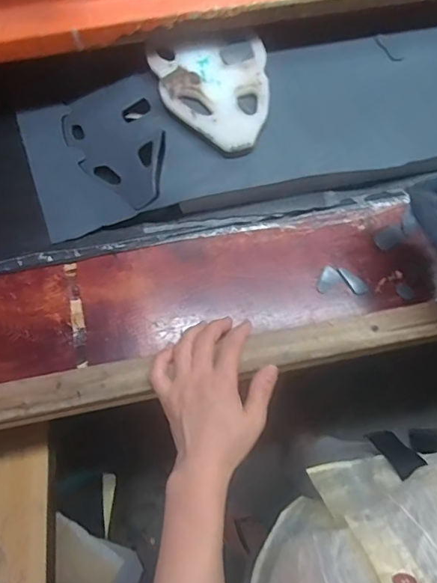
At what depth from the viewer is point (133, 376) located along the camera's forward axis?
17.86 inches

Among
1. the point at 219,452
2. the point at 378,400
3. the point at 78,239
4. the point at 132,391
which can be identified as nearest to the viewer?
the point at 219,452

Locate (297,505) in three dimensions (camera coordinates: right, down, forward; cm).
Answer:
(8.7, 23.7, 54.2)

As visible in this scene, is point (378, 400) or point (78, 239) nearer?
point (78, 239)

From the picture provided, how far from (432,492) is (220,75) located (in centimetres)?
40.8

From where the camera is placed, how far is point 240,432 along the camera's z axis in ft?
1.348

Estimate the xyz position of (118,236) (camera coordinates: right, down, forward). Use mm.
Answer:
(-107, -58, 500)

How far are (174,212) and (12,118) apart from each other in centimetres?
22.7

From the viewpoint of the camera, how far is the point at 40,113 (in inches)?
20.95

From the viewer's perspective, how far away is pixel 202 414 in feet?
1.374

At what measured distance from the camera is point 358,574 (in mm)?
269

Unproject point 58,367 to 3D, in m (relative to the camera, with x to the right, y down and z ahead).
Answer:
(-0.158, 0.075, 0.469)

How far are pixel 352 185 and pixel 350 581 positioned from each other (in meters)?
0.380

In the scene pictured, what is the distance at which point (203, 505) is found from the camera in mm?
389

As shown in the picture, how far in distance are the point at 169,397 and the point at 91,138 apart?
0.962 ft

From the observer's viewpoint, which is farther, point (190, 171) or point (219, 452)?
point (190, 171)

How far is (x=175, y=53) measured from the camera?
483mm

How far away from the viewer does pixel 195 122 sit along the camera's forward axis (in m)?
0.461

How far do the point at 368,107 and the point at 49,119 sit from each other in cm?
35.7

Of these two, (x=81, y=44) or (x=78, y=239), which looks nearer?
(x=81, y=44)

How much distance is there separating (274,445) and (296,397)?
138mm

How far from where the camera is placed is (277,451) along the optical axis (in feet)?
4.231

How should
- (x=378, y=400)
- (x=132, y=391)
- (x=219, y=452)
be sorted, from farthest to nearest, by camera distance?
1. (x=378, y=400)
2. (x=132, y=391)
3. (x=219, y=452)
